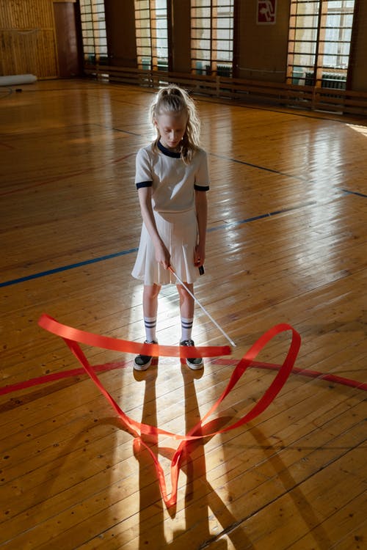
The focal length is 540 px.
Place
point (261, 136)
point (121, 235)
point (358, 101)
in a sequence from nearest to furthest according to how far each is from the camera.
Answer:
point (121, 235)
point (261, 136)
point (358, 101)

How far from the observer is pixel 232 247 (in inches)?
173

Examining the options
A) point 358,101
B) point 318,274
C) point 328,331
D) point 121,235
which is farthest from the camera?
point 358,101

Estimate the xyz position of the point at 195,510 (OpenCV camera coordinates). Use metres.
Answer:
(0.04, 0.85, 1.95)

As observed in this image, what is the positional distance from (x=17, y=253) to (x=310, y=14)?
29.7 feet

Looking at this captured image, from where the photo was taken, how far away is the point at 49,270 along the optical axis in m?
3.99

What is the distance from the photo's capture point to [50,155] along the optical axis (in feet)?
25.1

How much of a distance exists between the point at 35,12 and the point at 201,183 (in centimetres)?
1754

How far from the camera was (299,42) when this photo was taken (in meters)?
11.2

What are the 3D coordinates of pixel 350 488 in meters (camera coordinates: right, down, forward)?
(0.63, 0.80, 2.03)

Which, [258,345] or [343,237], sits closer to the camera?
[258,345]

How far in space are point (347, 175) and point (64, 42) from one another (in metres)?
14.7

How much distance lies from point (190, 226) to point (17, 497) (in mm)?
1326

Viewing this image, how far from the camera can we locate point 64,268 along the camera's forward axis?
4.02 meters

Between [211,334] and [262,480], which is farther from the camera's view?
[211,334]

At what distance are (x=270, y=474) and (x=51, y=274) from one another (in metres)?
2.35

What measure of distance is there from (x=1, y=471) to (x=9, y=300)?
158 centimetres

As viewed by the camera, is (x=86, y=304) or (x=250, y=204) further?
(x=250, y=204)

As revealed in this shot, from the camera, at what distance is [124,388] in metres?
2.64

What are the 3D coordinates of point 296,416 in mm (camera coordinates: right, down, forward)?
(509, 638, 2432)

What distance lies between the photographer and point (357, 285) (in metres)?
3.68

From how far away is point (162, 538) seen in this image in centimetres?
184

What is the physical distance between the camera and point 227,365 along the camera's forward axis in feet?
9.32
